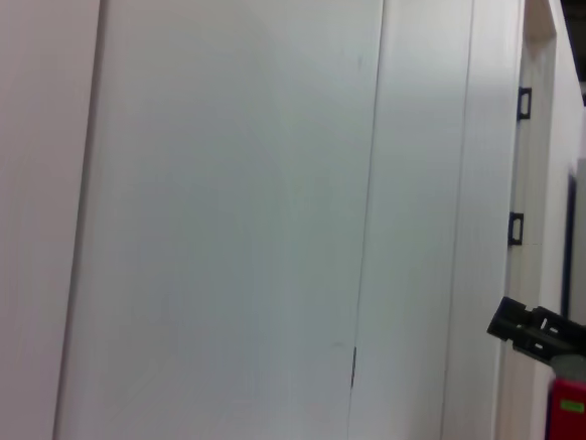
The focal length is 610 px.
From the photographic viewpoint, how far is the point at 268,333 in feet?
1.688

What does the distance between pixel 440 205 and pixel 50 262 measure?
65.4cm

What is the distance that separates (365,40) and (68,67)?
383mm

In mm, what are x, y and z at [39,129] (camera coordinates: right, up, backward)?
(-130, 47, -319)

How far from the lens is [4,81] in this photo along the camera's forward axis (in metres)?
0.301

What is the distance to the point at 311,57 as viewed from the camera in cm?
55.1

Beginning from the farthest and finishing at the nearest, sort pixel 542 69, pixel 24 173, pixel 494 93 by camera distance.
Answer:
pixel 542 69 > pixel 494 93 > pixel 24 173

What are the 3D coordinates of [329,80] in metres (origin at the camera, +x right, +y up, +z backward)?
(0.035, 0.133, -0.583)

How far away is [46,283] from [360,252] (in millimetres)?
396

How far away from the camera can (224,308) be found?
1.506ft

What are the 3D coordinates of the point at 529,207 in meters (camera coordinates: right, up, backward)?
(0.493, 0.025, -1.291)

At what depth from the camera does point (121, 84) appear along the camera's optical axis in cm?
36.4

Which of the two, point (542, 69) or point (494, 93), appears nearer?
point (494, 93)

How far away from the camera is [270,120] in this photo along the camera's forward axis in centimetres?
50.0

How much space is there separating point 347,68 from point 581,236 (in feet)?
4.032

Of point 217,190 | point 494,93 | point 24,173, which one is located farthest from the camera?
point 494,93

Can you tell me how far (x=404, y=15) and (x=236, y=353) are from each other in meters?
0.457

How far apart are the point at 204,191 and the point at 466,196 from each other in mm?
630

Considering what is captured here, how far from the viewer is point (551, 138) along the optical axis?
1.301 meters

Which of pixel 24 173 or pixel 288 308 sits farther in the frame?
pixel 288 308

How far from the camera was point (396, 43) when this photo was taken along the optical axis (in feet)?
2.324

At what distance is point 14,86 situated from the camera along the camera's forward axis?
0.306 m

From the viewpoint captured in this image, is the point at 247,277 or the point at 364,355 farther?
the point at 364,355
